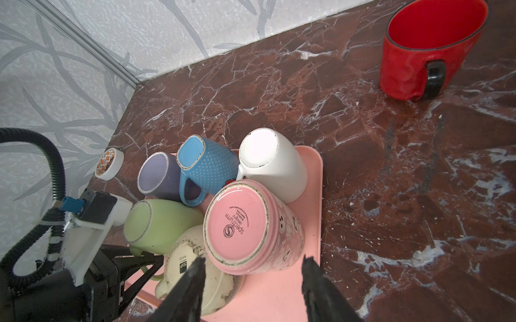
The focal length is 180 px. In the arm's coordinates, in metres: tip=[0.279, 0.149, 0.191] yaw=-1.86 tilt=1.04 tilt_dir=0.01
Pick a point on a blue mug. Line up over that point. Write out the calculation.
Blue mug: pixel (208, 162)
Going straight down, the gripper lands at: (311, 266)
Gap right in the picture ≈ -0.108 m
Gap up in the picture ≈ 0.124 m
Picture right, in the arm's axes = (cos(yaw), sin(yaw)) = (cos(-1.86), sin(-1.86)) = (-0.285, -0.958)
Picture up, in the arm's axes = (-sin(yaw), cos(yaw)) = (0.958, -0.285)
Move = gap right · picture right + gap up · picture up = -0.108 · (-0.285, -0.958) + 0.124 · (0.958, -0.285) = (0.150, 0.068) m
Goal = tip + move = (0.279, 0.149) + (0.150, 0.068) = (0.429, 0.217) m
Length of the move = √(0.150² + 0.068²) = 0.165 m
Lined up to begin with (within 0.02 m)? 0.165 ≥ 0.02, so no
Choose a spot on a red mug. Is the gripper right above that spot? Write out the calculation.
Red mug: pixel (434, 29)
Going straight down, the gripper lands at: (311, 266)
Gap right in the picture ≈ 0.212 m
Gap up in the picture ≈ 0.260 m
Picture right, in the arm's axes = (cos(yaw), sin(yaw)) = (cos(-1.86), sin(-1.86)) = (-0.285, -0.958)
Picture up, in the arm's axes = (-sin(yaw), cos(yaw)) = (0.958, -0.285)
Move = gap right · picture right + gap up · picture up = 0.212 · (-0.285, -0.958) + 0.260 · (0.958, -0.285) = (0.189, -0.277) m
Goal = tip + move = (0.279, 0.149) + (0.189, -0.277) = (0.468, -0.128) m
Length of the move = √(0.189² + (-0.277)²) = 0.335 m
Lined up (within 0.02 m)? 0.335 ≥ 0.02, so no
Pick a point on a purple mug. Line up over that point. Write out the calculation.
Purple mug: pixel (160, 170)
Going straight down, the gripper lands at: (311, 266)
Gap right in the picture ≈ -0.214 m
Gap up in the picture ≈ 0.138 m
Picture right, in the arm's axes = (cos(yaw), sin(yaw)) = (cos(-1.86), sin(-1.86)) = (-0.285, -0.958)
Picture up, in the arm's axes = (-sin(yaw), cos(yaw)) = (0.958, -0.285)
Move = gap right · picture right + gap up · picture up = -0.214 · (-0.285, -0.958) + 0.138 · (0.958, -0.285) = (0.193, 0.166) m
Goal = tip + move = (0.279, 0.149) + (0.193, 0.166) = (0.472, 0.315) m
Length of the move = √(0.193² + 0.166²) = 0.255 m
Lined up to begin with (within 0.02 m)? 0.255 ≥ 0.02, so no
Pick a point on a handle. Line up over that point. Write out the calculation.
Handle: pixel (436, 66)
Going straight down, the gripper lands at: (311, 266)
Gap right in the picture ≈ 0.172 m
Gap up in the picture ≈ 0.175 m
Picture right, in the arm's axes = (cos(yaw), sin(yaw)) = (cos(-1.86), sin(-1.86)) = (-0.285, -0.958)
Picture up, in the arm's axes = (-sin(yaw), cos(yaw)) = (0.958, -0.285)
Move = gap right · picture right + gap up · picture up = 0.172 · (-0.285, -0.958) + 0.175 · (0.958, -0.285) = (0.119, -0.215) m
Goal = tip + move = (0.279, 0.149) + (0.119, -0.215) = (0.398, -0.066) m
Length of the move = √(0.119² + (-0.215)²) = 0.246 m
Lined up to begin with (within 0.02 m)? 0.246 ≥ 0.02, so no
